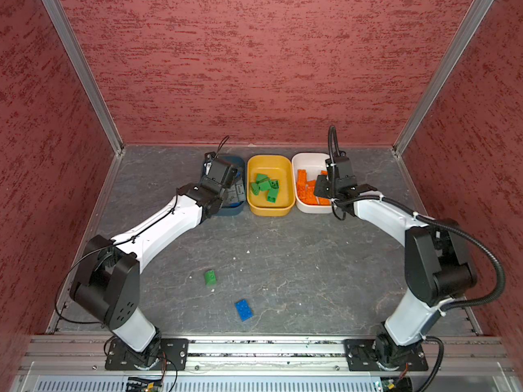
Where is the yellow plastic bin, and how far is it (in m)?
(278, 168), 1.137 m
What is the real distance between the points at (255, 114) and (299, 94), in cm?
18.5
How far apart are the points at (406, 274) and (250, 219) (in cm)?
56.0
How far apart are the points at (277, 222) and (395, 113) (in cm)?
63.2
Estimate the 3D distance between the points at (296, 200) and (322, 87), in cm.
40.9
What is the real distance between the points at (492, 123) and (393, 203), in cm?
47.1
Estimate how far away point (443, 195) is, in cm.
100.3
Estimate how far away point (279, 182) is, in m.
1.101
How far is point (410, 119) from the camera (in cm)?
114.6
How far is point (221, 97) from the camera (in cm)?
108.0
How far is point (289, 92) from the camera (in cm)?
105.6
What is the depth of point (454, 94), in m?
0.953
